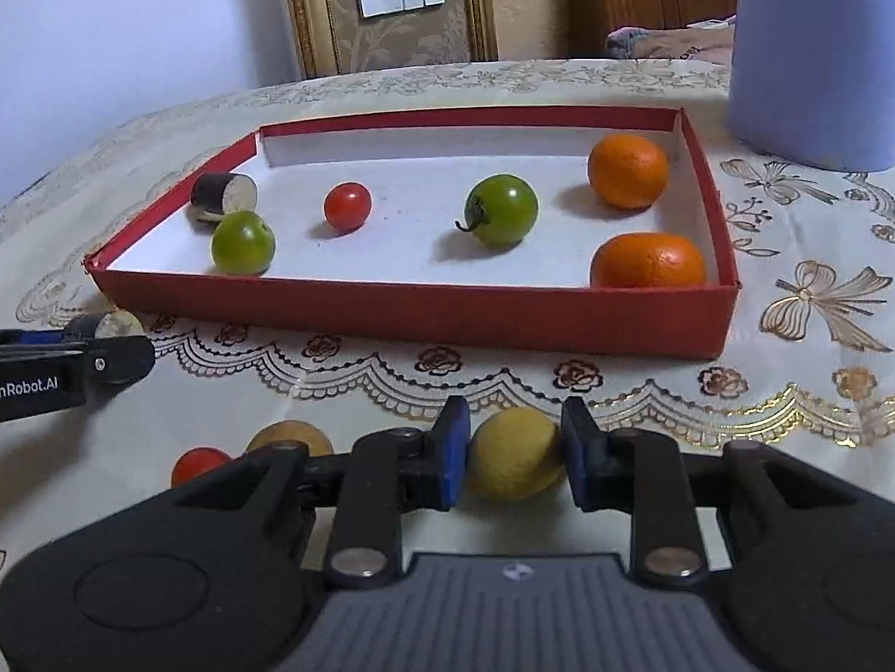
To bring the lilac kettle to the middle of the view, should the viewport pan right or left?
right
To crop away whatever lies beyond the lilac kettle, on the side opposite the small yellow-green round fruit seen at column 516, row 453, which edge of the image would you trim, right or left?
right
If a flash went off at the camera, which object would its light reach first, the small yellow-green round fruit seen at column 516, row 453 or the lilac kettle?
the small yellow-green round fruit
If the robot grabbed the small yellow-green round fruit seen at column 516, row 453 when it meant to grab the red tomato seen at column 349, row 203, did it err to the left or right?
right
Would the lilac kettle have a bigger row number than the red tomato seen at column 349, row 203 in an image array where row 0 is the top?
no
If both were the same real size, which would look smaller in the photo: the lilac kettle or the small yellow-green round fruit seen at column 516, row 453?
the lilac kettle
